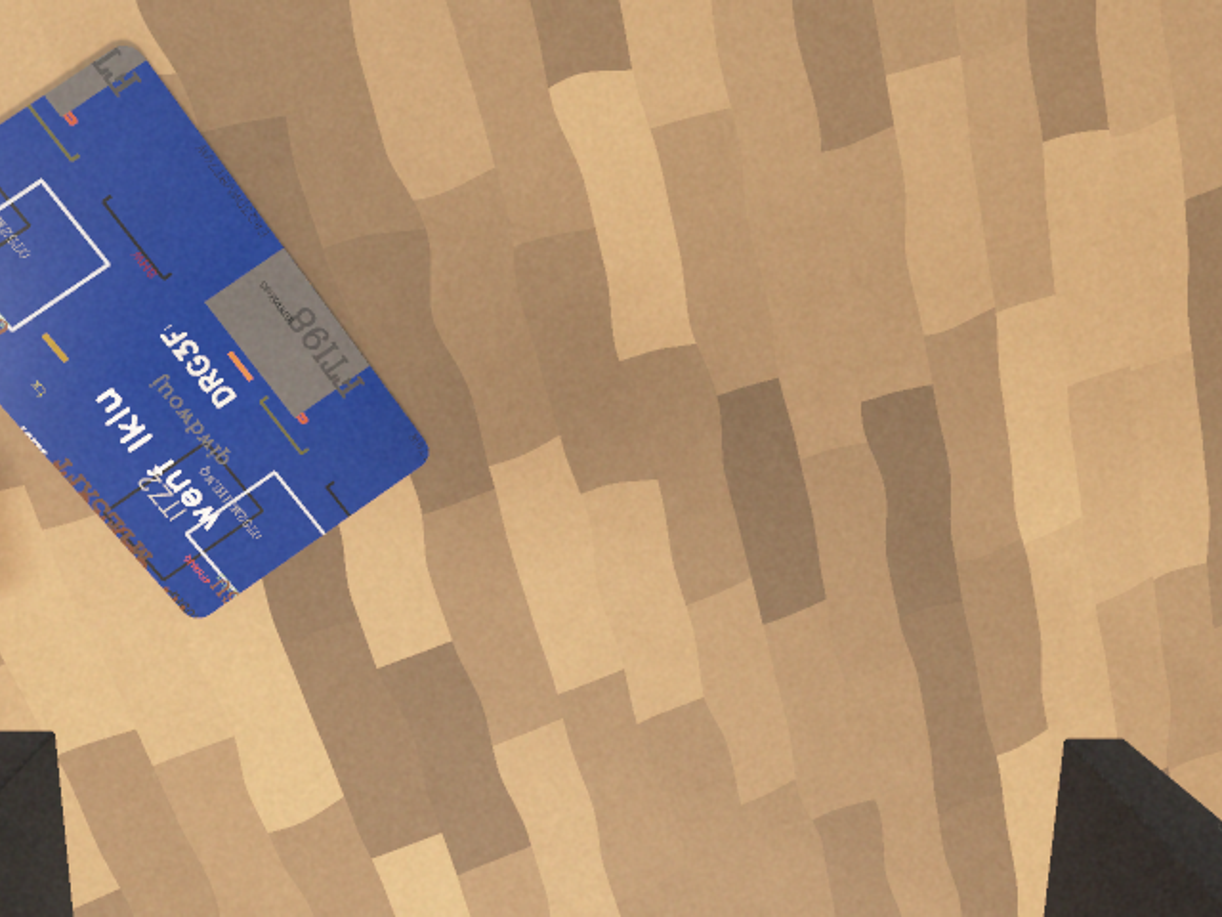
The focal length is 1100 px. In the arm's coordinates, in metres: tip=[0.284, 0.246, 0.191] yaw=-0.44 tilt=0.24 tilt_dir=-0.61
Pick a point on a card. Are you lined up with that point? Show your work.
Card: pixel (146, 331)
Going straight down, the gripper lands at: (431, 512)
Error right in the picture ≈ -0.048 m
Error up in the picture ≈ 0.036 m
Picture right, in the arm's axes = (cos(yaw), sin(yaw)) = (cos(-0.44), sin(-0.44)) = (0.905, -0.426)
Picture up, in the arm's axes = (-sin(yaw), cos(yaw)) = (0.426, 0.905)
Move = error right · picture right + error up · picture up = -0.048 · (0.905, -0.426) + 0.036 · (0.426, 0.905) = (-0.028, 0.053) m
Goal = tip + move = (0.284, 0.246) + (-0.028, 0.053) = (0.256, 0.299) m
Distance to move = √((-0.028)² + 0.053²) = 0.060 m
Lined up (within 0.02 m)? 0.060 ≥ 0.02, so no
